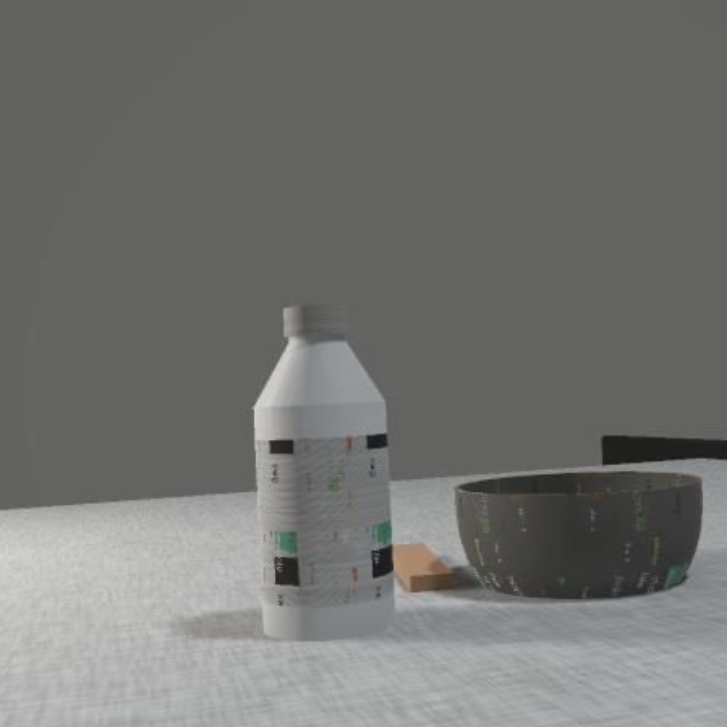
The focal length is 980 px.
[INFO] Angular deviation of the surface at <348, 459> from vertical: 0°
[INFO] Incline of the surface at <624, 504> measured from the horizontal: 89°
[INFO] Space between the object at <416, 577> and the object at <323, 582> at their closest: 1.8 inches
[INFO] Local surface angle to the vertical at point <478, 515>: 2°
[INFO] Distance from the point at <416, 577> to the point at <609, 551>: 4.3 inches
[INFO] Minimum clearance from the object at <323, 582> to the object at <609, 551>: 2.2 inches
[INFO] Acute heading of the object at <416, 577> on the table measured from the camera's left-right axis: 85°
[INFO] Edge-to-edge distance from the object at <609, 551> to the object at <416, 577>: 0.4 inches
